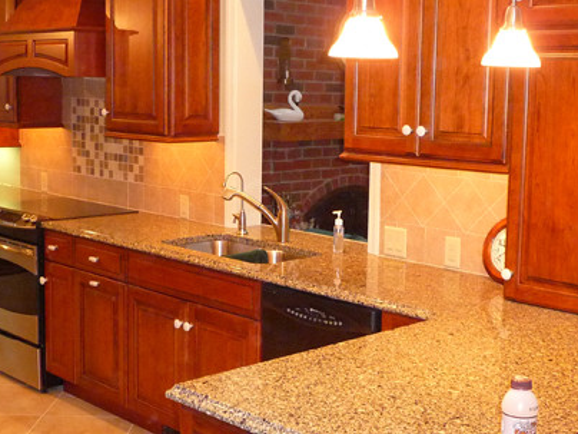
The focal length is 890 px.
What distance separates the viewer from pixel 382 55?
82.7 inches

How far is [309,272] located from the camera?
11.2 ft

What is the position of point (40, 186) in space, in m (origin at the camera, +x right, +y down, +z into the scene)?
(-1.60, -0.20, 5.80)

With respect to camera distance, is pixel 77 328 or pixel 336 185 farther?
pixel 336 185

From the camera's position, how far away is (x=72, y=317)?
4460 mm

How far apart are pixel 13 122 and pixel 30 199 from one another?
0.47 meters

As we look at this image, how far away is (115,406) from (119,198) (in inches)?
51.1

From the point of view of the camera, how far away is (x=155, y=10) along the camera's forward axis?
14.0ft

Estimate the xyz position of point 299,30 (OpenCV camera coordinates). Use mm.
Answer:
(61, -1048, 4981)

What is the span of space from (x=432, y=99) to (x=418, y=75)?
11 centimetres

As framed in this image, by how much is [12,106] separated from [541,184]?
3495mm

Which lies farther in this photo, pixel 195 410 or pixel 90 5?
pixel 90 5

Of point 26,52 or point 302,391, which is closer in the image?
point 302,391

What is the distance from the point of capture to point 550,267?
283 cm

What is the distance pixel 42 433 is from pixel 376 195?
75.9 inches

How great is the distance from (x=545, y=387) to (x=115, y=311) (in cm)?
251

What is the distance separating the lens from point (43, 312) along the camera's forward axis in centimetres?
465

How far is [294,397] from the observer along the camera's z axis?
2043mm

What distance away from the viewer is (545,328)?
105 inches

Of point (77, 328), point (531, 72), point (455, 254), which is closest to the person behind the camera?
point (531, 72)

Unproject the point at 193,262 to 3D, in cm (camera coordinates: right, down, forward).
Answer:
(-39, 19, 370)

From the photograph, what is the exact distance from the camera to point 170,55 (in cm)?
423

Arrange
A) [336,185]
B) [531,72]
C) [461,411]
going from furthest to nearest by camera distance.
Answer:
[336,185], [531,72], [461,411]
